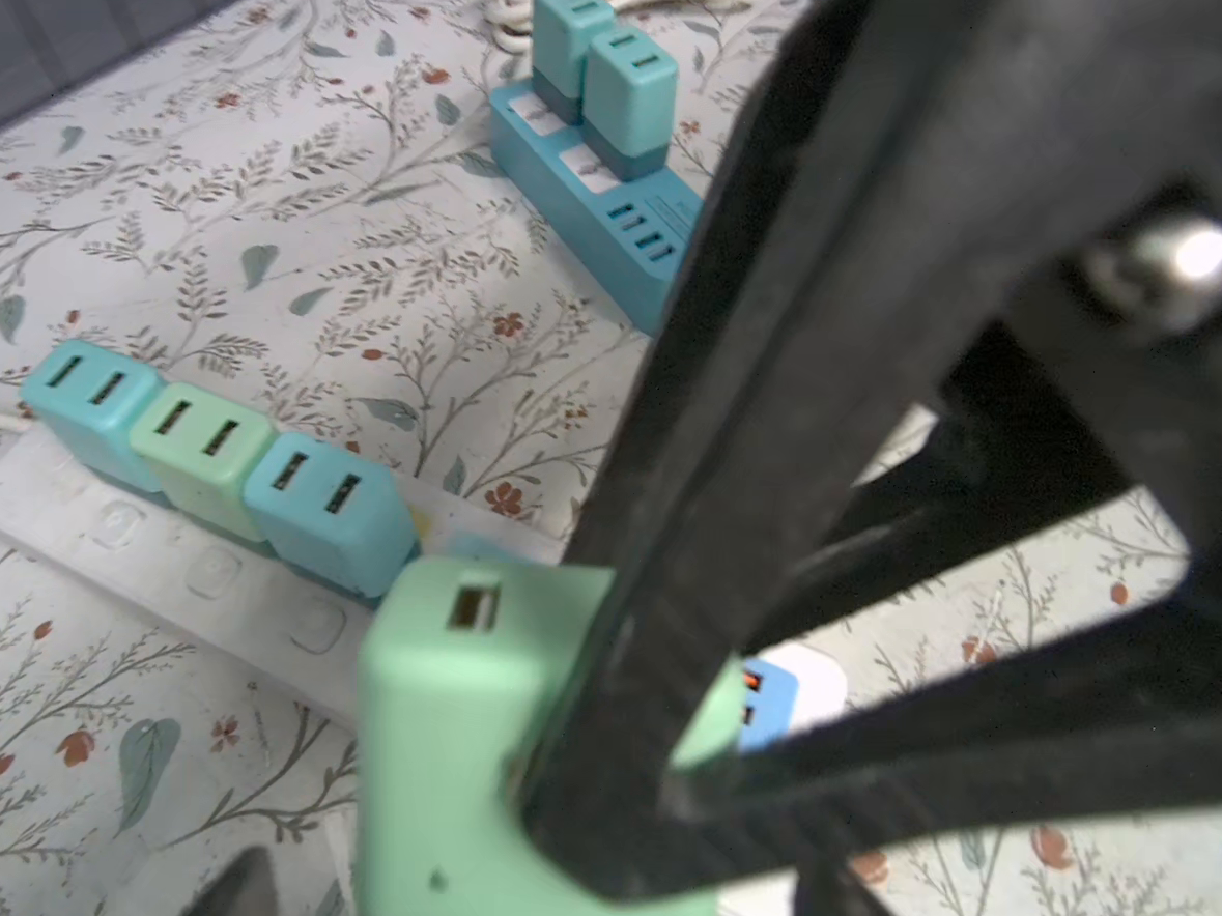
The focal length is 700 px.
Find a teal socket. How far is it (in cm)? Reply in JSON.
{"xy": [630, 70], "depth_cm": 29.4}
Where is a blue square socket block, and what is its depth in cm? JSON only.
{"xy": [568, 10], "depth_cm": 31.9}
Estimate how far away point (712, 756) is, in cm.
6.8
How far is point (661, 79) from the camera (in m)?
0.29
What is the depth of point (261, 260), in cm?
35.3
